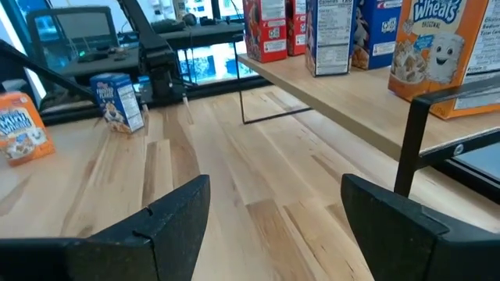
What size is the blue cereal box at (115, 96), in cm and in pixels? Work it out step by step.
Actual size ≈ 12.9 cm
Endpoints: (107, 73), (127, 132)
Apparent size = √((127 - 107)² + (132 - 73)²) = 62 px
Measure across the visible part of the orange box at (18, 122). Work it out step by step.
Actual size ≈ 12.7 cm
Endpoints: (8, 93), (31, 159)
Apparent size = √((31 - 8)² + (159 - 93)²) = 70 px
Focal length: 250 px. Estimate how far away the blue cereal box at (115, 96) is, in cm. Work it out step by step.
Depth = focal length × actual size / apparent size = 250 × 12.9 / 62 = 52.0 cm
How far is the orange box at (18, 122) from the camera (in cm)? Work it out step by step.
Depth = focal length × actual size / apparent size = 250 × 12.7 / 70 = 45.4 cm
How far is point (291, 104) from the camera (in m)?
0.630
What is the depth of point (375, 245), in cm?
8.1
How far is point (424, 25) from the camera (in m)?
0.183
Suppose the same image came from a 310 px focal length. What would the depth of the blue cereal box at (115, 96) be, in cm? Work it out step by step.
Depth = focal length × actual size / apparent size = 310 × 12.9 / 62 = 64.5 cm
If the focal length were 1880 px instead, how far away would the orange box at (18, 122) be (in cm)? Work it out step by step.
Depth = focal length × actual size / apparent size = 1880 × 12.7 / 70 = 341.1 cm
